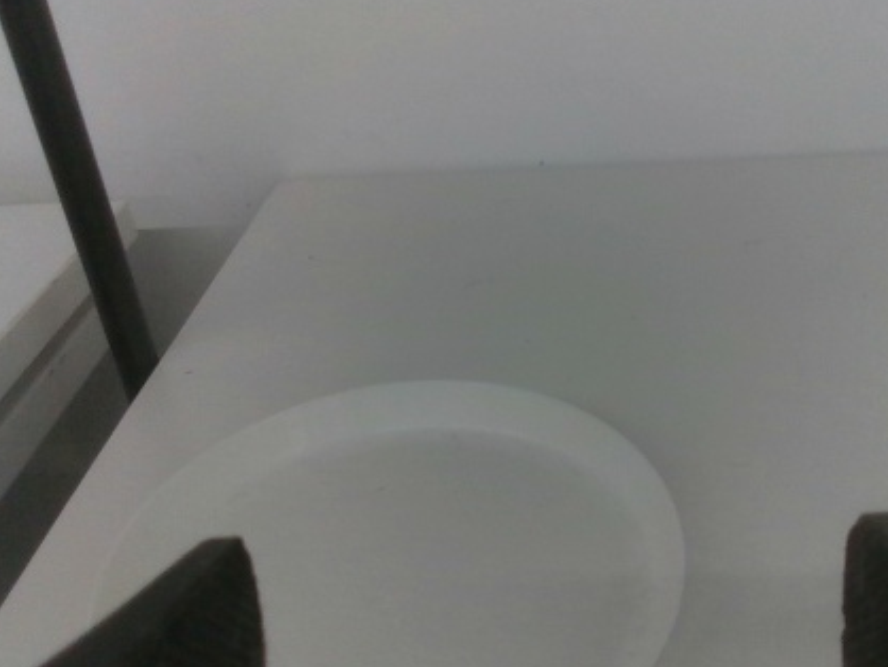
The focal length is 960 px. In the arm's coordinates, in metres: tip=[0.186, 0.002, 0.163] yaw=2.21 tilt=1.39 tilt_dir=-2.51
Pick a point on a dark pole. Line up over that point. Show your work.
Dark pole: at (73, 179)
Spot straight below the gripper: below the image
Error right in the image ≈ -0.192 m
Error up in the image ≈ 0.298 m
Image right, in the arm's axes = (cos(yaw), sin(yaw)) = (cos(2.21), sin(2.21)) = (-0.597, 0.803)
Image up, in the arm's axes = (-sin(yaw), cos(yaw)) = (-0.803, -0.597)
Move = error right * image right + error up * image up = -0.192 * (-0.597, 0.803) + 0.298 * (-0.803, -0.597) = (-0.125, -0.332) m
New position = tip + move = (0.186, 0.002) + (-0.125, -0.332) = (0.061, -0.330) m
Distance to move = sqrt((-0.125)^2 + (-0.332)^2) = 0.355 m
Lined up already (within 0.02 m)? 0.355 >= 0.02, so no
